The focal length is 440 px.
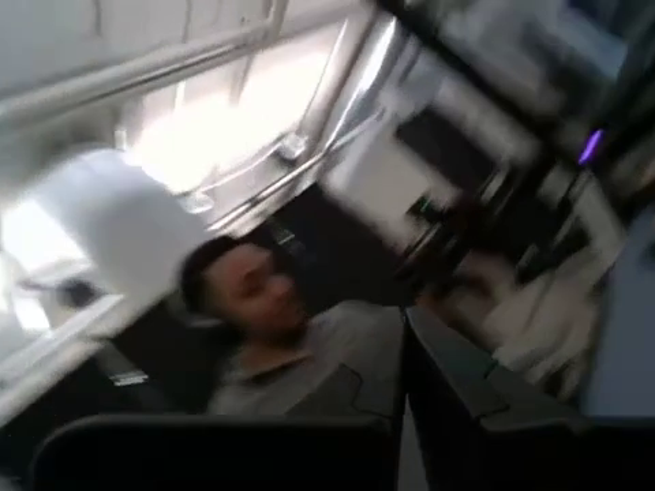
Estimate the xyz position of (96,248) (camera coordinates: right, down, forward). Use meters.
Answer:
(-1.383, 0.021, 2.787)

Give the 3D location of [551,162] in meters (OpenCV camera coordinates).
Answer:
(0.384, -0.141, 0.727)

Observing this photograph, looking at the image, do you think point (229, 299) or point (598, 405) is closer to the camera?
point (598, 405)

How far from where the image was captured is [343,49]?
426.5 cm

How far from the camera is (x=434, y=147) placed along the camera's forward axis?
2.572 meters

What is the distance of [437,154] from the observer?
256.1 cm

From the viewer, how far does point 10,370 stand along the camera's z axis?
275.0 cm

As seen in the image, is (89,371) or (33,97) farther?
(33,97)

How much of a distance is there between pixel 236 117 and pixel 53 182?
5.180ft

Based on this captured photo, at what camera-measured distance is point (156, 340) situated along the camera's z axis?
6.241ft

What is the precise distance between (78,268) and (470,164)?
2.442 m

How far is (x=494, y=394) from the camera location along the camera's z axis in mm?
61

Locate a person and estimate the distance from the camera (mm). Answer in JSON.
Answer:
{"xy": [265, 321], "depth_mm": 722}

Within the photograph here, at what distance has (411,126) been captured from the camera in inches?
103.76

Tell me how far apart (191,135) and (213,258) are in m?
3.184

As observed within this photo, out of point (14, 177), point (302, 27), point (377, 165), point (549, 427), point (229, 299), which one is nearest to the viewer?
point (549, 427)

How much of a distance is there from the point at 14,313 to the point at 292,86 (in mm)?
2794

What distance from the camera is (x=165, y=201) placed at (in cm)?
306.2
